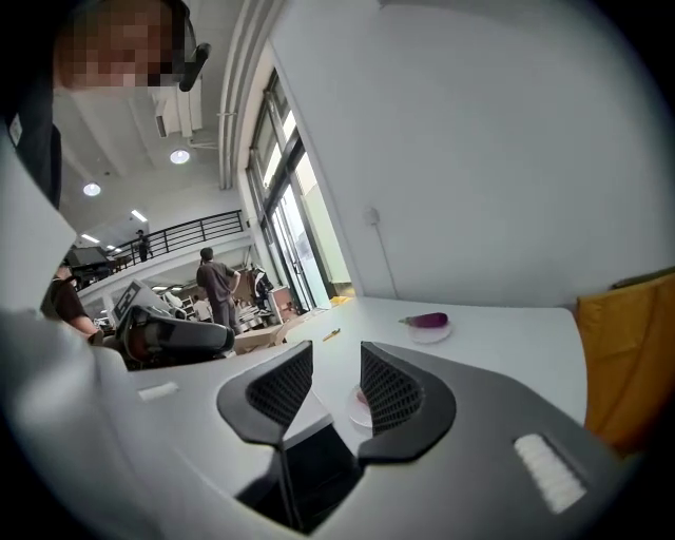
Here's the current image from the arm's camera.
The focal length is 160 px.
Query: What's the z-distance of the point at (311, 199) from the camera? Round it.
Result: approximately 1.9 meters
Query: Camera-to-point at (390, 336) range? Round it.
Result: approximately 0.6 meters
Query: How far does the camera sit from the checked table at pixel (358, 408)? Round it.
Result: not in this picture
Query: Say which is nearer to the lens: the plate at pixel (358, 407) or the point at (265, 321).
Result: the plate at pixel (358, 407)
